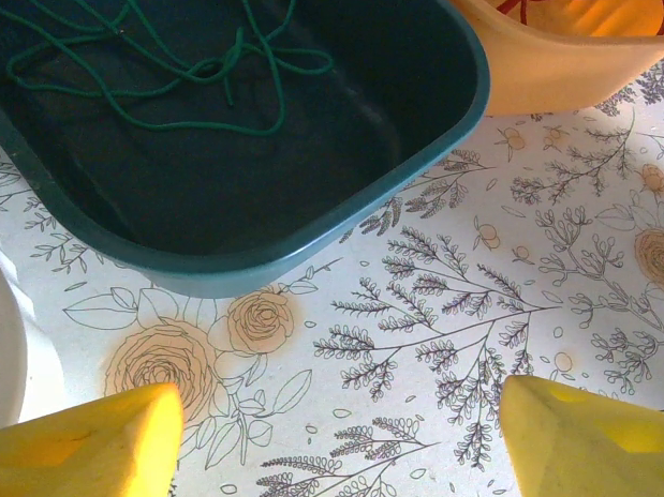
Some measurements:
Q1. How much more remote from the camera is the point at <396, 400> than the point at <23, 316> (cm)? A rough figure will do.
A1. 7 cm

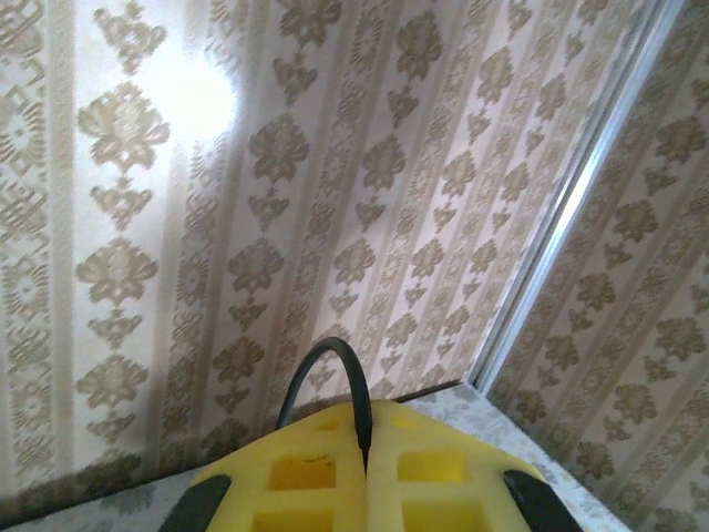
Q2. How much more remote from the camera is the point at <432, 360> than the point at <265, 93> (cm)? A rough figure will do.
A2. 42 cm

